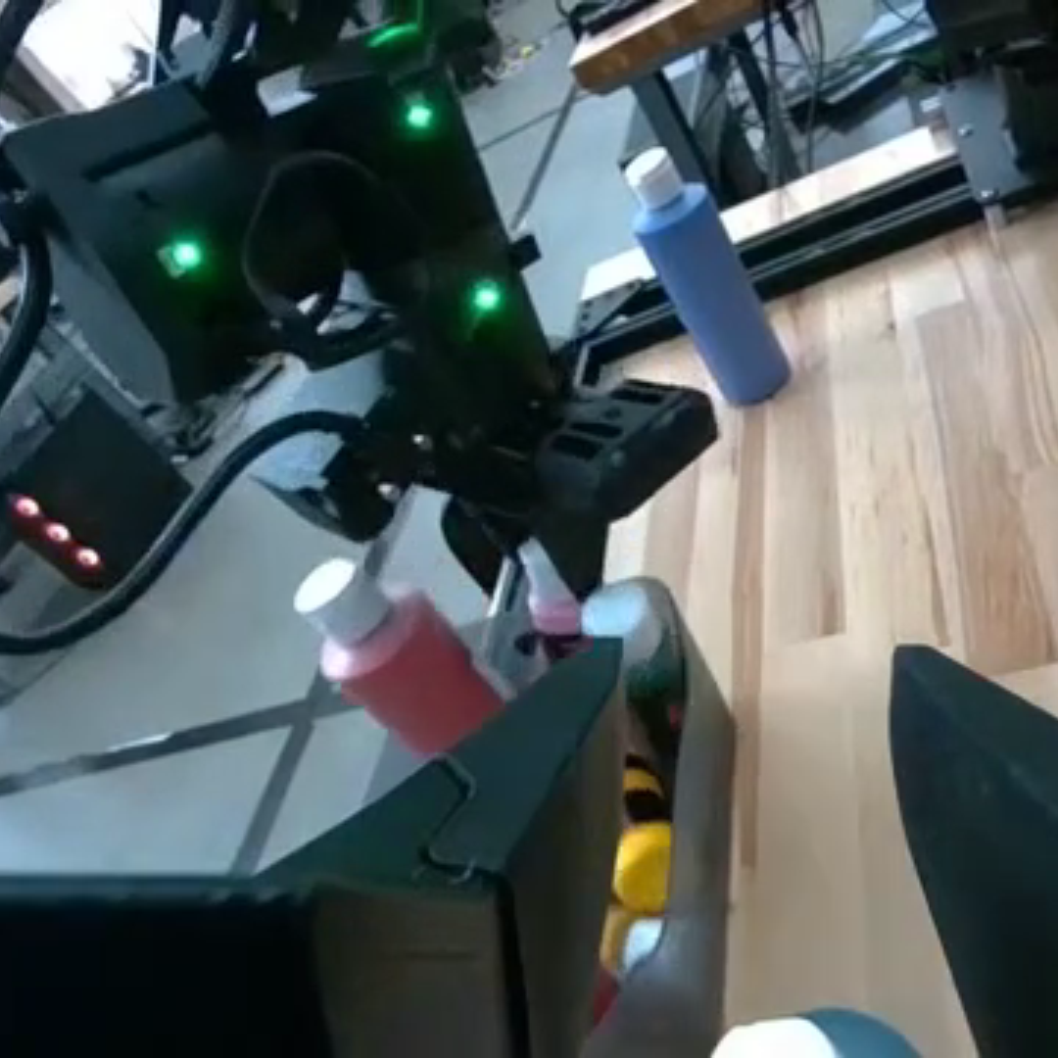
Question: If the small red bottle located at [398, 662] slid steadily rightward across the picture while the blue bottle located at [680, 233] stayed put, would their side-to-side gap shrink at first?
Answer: yes

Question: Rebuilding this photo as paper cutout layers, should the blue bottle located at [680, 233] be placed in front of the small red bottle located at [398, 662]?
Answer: no

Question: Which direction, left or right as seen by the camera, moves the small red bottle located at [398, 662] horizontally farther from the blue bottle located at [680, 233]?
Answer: left

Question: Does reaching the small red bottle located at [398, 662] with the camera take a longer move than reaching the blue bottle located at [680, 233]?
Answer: no

